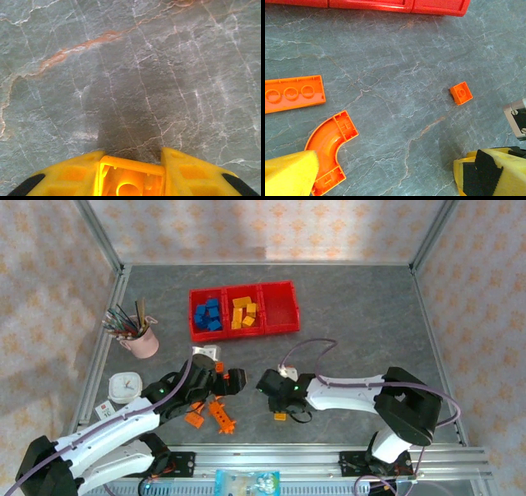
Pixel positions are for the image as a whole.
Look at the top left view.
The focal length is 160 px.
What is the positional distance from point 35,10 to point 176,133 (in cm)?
11.0

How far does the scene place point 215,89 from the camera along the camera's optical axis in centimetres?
8.4

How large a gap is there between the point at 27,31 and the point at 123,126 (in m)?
0.082

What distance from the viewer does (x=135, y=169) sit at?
0.077m

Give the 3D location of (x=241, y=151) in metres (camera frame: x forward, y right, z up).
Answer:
(0.087, 0.060, -0.030)

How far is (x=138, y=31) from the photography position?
0.086 m

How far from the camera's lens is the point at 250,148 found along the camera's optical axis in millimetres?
86

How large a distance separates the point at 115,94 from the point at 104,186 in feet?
0.162

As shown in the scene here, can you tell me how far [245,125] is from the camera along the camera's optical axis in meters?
0.085

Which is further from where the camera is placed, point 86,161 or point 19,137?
point 19,137

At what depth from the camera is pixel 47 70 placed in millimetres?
98

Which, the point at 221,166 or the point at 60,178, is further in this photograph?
the point at 221,166

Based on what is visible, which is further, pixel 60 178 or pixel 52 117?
pixel 52 117

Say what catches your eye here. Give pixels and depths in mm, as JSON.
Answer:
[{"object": "yellow-orange brick", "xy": [131, 179], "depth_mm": 77}]

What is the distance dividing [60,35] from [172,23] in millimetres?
64

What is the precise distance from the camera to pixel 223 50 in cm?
8.1

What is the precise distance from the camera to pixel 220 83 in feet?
0.274

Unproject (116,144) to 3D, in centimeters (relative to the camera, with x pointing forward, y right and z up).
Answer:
(9.8, -0.9, -2.9)
